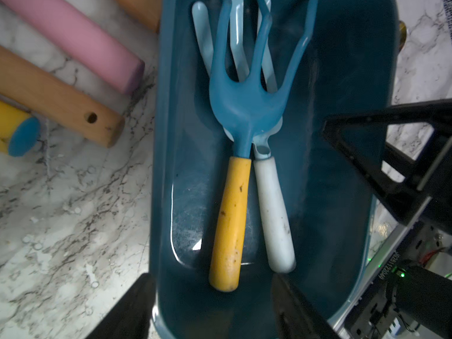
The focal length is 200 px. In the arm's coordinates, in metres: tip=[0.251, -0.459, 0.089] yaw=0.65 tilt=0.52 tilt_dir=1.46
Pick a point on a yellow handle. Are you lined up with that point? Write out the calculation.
Yellow handle: at (230, 226)
Where the gripper would land: (179, 229)
Gap right in the picture ~ 0.034 m
Gap up in the picture ~ 0.005 m
Picture right, in the arm's axes = (cos(yaw), sin(yaw)) = (cos(0.65), sin(0.65)) = (0.796, 0.605)
Picture up, in the arm's axes = (-sin(yaw), cos(yaw)) = (-0.605, 0.796)
Move = gap right * picture right + gap up * picture up = 0.034 * (0.796, 0.605) + 0.005 * (-0.605, 0.796) = (0.024, 0.025) m
Target = tip + move = (0.251, -0.459) + (0.024, 0.025) = (0.275, -0.434) m
Distance to move = sqrt(0.024**2 + 0.025**2) = 0.035 m
Lined up (within 0.02 m)? 0.035 >= 0.02, so no
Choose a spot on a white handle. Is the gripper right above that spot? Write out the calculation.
White handle: at (272, 204)
Where the gripper would land: (179, 229)
Gap right in the picture ~ 0.073 m
Gap up in the picture ~ 0.017 m
Picture right, in the arm's axes = (cos(yaw), sin(yaw)) = (cos(0.65), sin(0.65)) = (0.796, 0.605)
Picture up, in the arm's axes = (-sin(yaw), cos(yaw)) = (-0.605, 0.796)
Move = gap right * picture right + gap up * picture up = 0.073 * (0.796, 0.605) + 0.017 * (-0.605, 0.796) = (0.048, 0.058) m
Target = tip + move = (0.251, -0.459) + (0.048, 0.058) = (0.299, -0.401) m
Distance to move = sqrt(0.048**2 + 0.058**2) = 0.075 m
Lined up (within 0.02 m)? 0.075 >= 0.02, so no
